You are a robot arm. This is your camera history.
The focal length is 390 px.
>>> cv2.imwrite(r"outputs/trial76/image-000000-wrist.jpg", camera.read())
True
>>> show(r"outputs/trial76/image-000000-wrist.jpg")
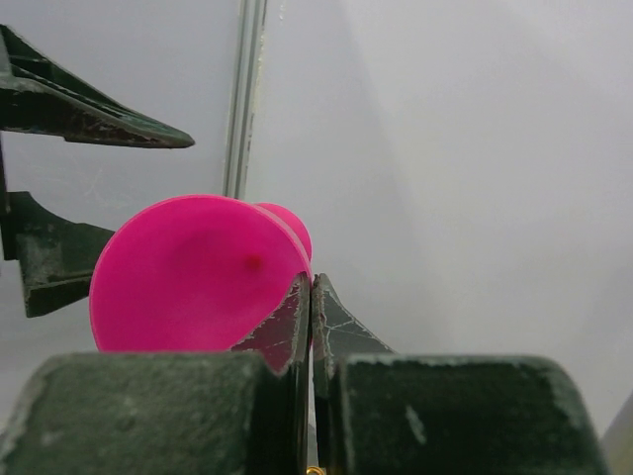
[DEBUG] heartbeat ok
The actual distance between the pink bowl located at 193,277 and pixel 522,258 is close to 35 cm.
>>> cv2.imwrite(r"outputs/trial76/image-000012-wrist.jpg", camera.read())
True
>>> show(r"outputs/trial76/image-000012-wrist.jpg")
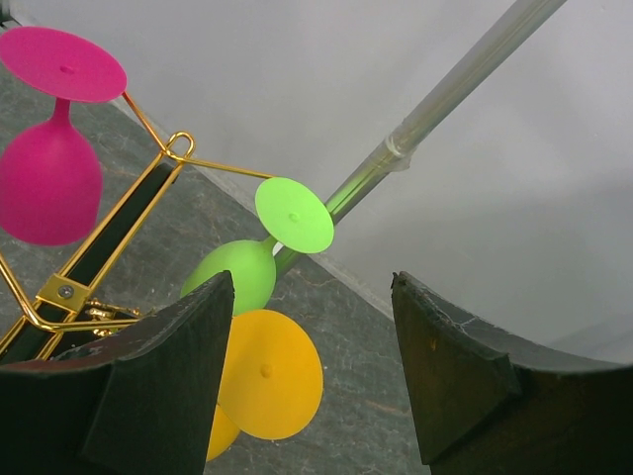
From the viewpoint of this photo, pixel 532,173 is 47 cm away.
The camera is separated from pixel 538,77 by 41 cm.
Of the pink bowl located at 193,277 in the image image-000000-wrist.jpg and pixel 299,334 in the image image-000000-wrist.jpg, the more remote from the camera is the pink bowl located at 193,277 in the image image-000000-wrist.jpg.
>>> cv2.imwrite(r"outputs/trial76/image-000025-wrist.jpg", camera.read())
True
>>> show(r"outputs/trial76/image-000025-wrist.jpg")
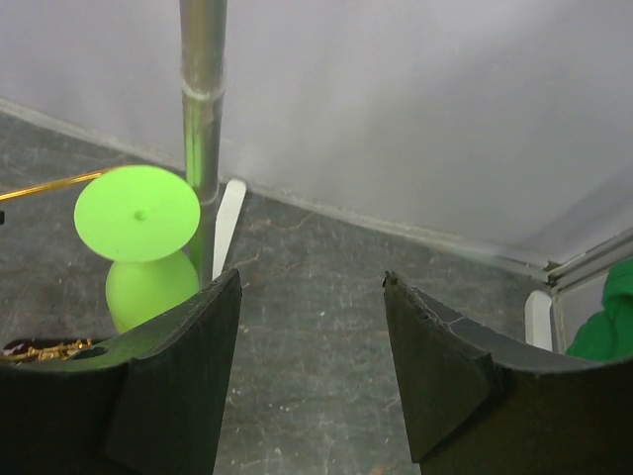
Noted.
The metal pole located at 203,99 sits 20 cm from the camera.
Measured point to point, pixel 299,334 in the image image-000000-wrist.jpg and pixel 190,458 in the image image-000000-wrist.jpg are 6 cm apart.
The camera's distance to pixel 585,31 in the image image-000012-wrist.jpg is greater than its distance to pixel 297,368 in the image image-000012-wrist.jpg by 13 cm.
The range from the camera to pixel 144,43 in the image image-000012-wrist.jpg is 57 cm.
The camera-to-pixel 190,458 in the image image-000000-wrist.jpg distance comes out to 3 cm.
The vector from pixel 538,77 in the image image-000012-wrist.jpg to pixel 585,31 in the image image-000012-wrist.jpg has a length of 5 cm.
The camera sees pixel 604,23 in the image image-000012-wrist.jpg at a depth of 37 cm.
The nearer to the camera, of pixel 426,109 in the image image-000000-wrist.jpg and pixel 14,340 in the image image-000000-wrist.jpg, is pixel 426,109 in the image image-000000-wrist.jpg.
